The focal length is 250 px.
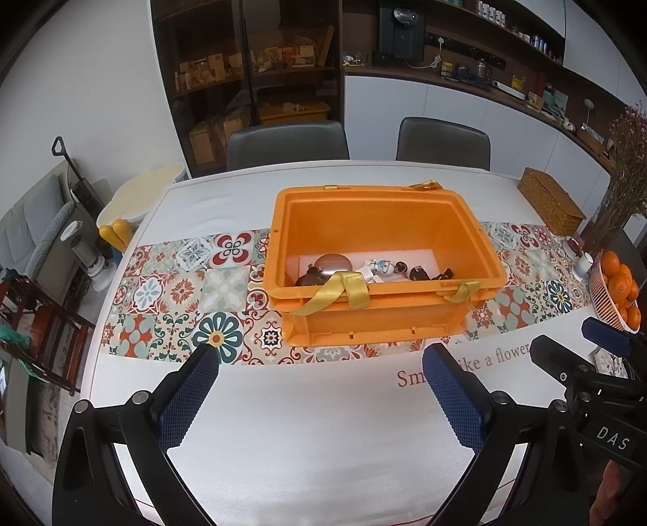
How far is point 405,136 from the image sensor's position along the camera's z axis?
26.83 inches

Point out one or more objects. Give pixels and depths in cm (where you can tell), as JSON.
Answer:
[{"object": "woven basket", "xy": [552, 200]}, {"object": "orange plastic crate", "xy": [388, 320], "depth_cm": 32.6}]

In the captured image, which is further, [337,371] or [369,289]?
[337,371]

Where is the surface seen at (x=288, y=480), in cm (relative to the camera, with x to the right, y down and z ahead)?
(-4.1, 26.6, 24.0)

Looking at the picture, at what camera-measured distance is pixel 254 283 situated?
17.06 inches

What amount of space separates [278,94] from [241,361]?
147.7 centimetres

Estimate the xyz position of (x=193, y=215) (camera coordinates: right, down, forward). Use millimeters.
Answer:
(-329, -154, 569)

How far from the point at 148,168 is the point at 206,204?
1.32 metres

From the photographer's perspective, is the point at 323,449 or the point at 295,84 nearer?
the point at 323,449

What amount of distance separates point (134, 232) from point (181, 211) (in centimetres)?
82.7

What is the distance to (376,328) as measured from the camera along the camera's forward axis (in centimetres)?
34.6

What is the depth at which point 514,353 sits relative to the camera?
12.74 inches

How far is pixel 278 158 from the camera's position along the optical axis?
2.297 feet

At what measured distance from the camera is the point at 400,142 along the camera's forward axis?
69.9 cm

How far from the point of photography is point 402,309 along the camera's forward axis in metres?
0.30

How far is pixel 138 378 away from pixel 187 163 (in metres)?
1.21

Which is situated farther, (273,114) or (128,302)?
(273,114)

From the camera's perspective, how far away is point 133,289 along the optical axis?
430 millimetres
